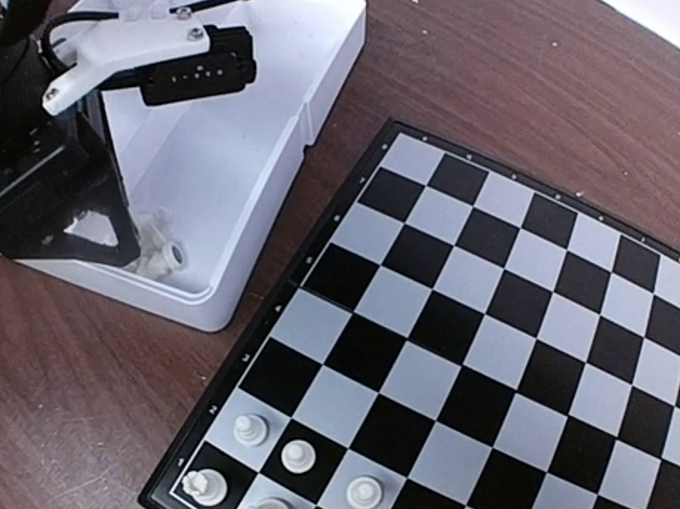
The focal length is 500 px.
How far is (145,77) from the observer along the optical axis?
0.656 feet

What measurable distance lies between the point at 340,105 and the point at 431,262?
0.151 metres

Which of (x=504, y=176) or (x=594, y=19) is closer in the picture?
(x=504, y=176)

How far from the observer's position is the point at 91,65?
0.178 m

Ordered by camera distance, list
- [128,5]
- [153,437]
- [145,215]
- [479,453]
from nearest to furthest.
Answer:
1. [479,453]
2. [153,437]
3. [145,215]
4. [128,5]

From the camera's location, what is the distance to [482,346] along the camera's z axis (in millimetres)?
252

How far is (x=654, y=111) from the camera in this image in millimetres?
370

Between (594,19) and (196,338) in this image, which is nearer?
(196,338)

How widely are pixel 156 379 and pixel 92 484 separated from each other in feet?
0.232

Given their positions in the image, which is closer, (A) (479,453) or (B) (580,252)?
(A) (479,453)

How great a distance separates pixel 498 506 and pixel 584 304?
0.124 meters

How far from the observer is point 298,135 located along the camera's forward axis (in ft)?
1.020

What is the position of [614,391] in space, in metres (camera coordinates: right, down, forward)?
(0.148, 0.073, 0.237)

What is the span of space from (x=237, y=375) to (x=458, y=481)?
121 mm

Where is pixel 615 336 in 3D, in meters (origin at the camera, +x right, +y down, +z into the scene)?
(0.156, 0.046, 0.252)

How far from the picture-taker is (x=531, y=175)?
33.0cm

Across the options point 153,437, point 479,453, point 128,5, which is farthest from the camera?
point 128,5

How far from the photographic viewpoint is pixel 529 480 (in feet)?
0.710

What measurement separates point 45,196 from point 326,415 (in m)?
0.162

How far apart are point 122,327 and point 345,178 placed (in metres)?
0.163

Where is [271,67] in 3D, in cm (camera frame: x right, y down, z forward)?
(-5.5, -15.0, 38.1)

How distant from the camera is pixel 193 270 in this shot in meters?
0.291

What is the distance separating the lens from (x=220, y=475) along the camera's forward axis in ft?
0.713
